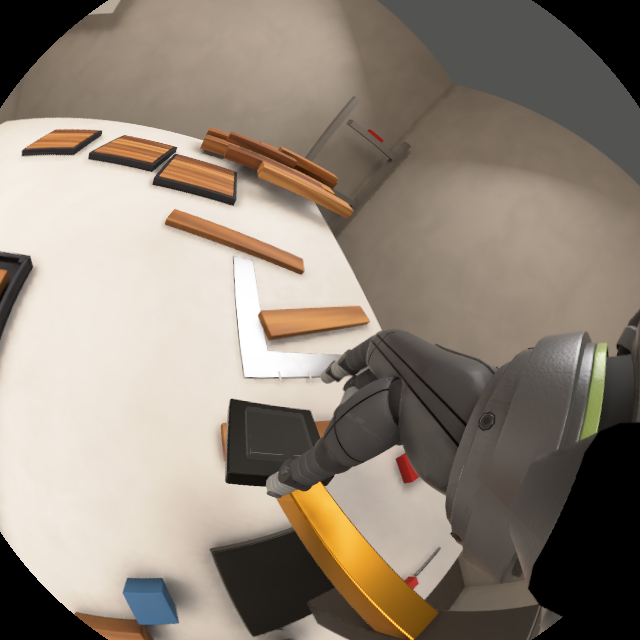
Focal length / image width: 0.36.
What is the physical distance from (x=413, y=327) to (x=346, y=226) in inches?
60.54

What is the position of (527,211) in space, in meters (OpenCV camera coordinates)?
(1.519, -0.794, 1.071)

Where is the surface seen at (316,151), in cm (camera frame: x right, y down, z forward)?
(-3.2, -155.0, 173.8)

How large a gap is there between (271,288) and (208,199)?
35.7cm

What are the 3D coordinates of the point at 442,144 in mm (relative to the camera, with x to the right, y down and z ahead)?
(1237, -1773, 1629)

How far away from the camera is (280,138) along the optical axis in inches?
71.38

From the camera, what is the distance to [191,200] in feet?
1.64

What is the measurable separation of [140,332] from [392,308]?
2.00 meters

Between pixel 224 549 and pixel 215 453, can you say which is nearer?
pixel 224 549

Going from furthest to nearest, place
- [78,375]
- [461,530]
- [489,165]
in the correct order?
[489,165] > [78,375] > [461,530]

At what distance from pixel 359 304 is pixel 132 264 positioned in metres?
0.58

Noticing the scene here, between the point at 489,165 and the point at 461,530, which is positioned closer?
the point at 461,530

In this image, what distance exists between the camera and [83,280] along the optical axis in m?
0.23

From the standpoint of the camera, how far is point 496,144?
118.1 cm

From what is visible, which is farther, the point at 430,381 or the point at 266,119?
the point at 266,119

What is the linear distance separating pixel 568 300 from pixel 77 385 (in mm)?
2014

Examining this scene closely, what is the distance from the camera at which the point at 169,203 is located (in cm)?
44.3

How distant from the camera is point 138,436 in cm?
18.8

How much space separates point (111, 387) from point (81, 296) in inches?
6.21

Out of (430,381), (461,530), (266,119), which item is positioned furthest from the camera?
(266,119)

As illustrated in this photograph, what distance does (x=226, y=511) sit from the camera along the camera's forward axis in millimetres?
194

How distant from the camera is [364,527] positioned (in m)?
0.26

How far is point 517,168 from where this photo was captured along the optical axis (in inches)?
42.36
